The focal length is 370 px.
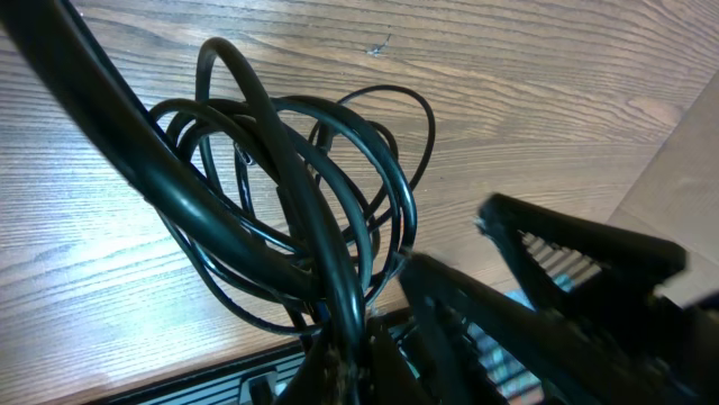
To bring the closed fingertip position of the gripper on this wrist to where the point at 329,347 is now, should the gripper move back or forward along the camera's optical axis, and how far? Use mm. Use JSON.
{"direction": "back", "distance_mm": 22}

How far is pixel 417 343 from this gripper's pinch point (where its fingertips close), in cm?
46.3

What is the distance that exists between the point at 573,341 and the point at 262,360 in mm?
423

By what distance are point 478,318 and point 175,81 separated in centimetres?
23.5

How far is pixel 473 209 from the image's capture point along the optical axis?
0.518m

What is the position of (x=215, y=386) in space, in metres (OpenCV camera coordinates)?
(-0.170, 0.213, 0.422)

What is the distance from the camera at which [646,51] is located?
0.503 meters

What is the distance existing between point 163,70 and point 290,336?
0.358m

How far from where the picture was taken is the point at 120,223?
0.277 m

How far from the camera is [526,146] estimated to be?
1.618 ft

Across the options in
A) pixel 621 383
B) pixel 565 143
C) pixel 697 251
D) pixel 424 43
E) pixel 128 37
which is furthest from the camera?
pixel 697 251

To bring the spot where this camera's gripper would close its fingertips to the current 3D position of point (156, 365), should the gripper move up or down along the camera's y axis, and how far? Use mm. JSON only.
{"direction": "down", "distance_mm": 137}

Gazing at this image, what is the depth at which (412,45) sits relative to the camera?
315 millimetres

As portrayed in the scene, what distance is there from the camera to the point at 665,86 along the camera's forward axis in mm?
592

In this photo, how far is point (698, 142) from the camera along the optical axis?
704 mm

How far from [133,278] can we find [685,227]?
95.4 centimetres

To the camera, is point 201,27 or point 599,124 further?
point 599,124

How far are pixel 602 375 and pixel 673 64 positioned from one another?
687 mm

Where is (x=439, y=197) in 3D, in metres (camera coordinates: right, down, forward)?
(0.100, -0.008, 0.462)

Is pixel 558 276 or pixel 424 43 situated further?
pixel 424 43

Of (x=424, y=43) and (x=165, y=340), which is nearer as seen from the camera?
(x=424, y=43)

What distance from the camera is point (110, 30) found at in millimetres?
209

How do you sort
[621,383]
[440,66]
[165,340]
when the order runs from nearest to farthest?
[621,383] < [440,66] < [165,340]

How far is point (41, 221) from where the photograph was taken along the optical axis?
0.248 m

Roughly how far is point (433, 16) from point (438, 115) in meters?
0.099

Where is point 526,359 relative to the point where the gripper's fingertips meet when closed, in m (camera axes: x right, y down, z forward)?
(0.048, 0.010, 0.007)

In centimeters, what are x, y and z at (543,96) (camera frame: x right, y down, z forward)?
(22.5, -13.2, 44.7)
